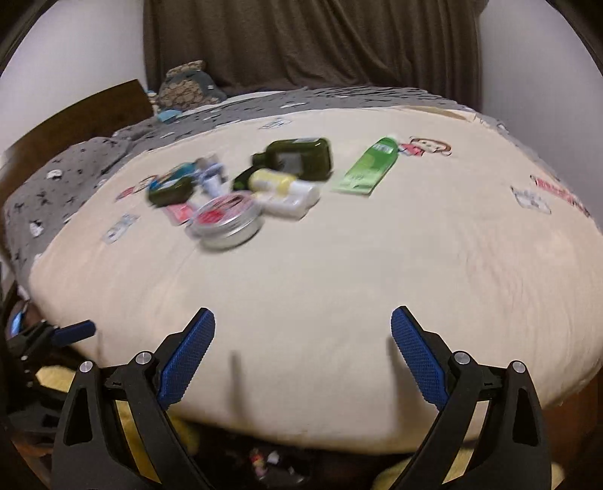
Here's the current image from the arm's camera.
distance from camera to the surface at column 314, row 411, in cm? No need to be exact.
11 cm or so.
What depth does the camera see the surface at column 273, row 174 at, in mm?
Its depth is about 250 mm.
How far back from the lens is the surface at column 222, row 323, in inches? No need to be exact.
6 in from the camera.
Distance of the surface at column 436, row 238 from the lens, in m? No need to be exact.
0.17 m from the camera.
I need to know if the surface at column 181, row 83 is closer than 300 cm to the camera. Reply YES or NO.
YES
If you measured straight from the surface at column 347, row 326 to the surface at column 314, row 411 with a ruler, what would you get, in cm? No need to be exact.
Looks like 6 cm.
